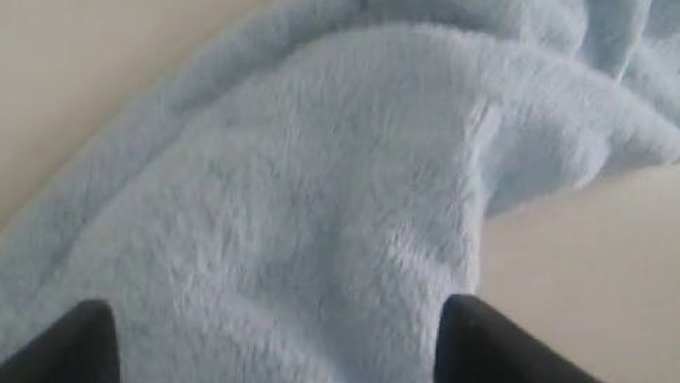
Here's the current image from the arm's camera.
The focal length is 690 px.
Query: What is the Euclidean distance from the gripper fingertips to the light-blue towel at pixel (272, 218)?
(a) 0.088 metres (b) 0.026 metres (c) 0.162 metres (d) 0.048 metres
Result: (a) 0.088 metres
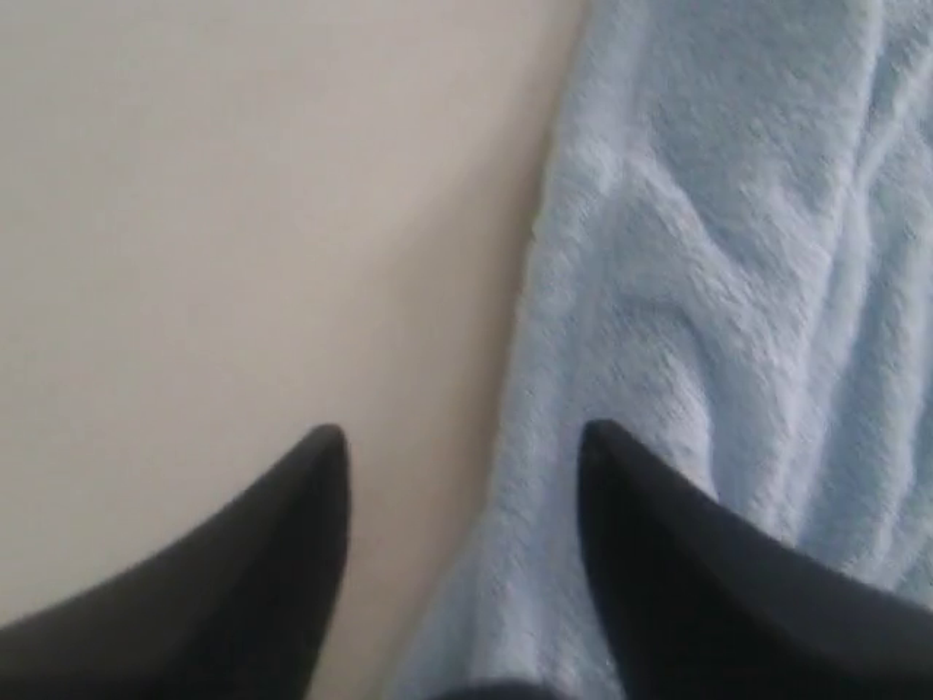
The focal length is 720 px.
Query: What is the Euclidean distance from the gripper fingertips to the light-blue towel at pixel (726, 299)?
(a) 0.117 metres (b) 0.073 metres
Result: (a) 0.117 metres
